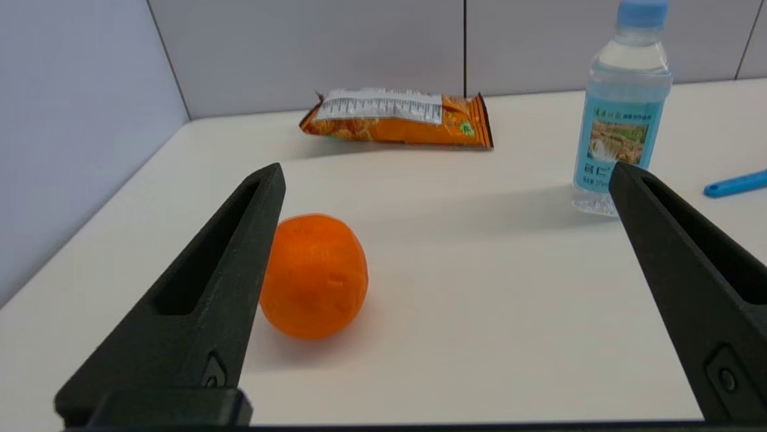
[request] From the camera's view, can you rule out the orange snack packet @ (368, 115) being to the left of the bottle @ (630, 81)?
A) yes
B) no
[reply] B
[request] Would pulling the bottle @ (630, 81) to the left bring it closer to the centre of the photo?
A) yes
B) no
[reply] A
[request] In 'the orange snack packet @ (368, 115) is ___ the camera than the bottle @ (630, 81)', which phrase, closer to or farther from, would make the sentence right?
A) closer to
B) farther from
[reply] B
[request] Would it be a mistake to say the orange snack packet @ (368, 115) is farther from the camera than the bottle @ (630, 81)?
A) no
B) yes
[reply] A
